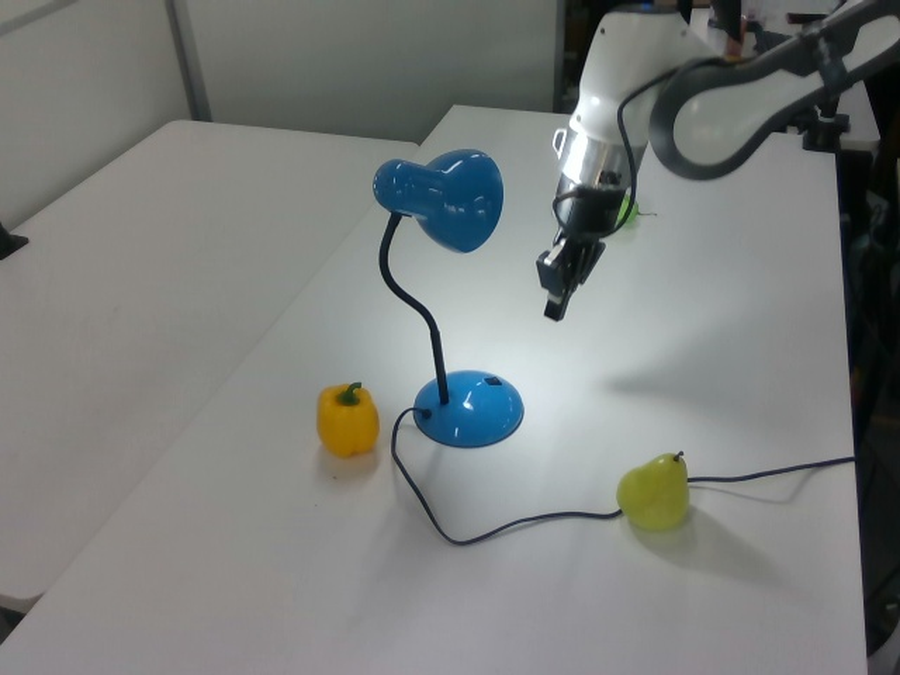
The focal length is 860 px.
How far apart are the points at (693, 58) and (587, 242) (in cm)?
23.1
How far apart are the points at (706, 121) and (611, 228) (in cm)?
20.2
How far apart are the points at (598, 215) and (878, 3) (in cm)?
32.7
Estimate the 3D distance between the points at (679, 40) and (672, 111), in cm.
11.2
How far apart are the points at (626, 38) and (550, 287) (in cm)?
28.6
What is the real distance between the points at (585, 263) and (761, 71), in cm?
30.4
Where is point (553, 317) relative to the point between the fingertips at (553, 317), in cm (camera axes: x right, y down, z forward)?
-0.2, 0.0, -1.4
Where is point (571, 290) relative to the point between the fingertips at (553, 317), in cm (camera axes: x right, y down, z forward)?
1.9, -3.1, -2.3
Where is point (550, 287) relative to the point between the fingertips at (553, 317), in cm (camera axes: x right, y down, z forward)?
-0.9, -3.3, -4.6
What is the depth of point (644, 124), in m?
0.90
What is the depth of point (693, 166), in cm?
80.6
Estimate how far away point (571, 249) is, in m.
0.96
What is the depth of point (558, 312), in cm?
102.9
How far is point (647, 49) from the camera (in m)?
0.85
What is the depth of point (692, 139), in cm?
78.8
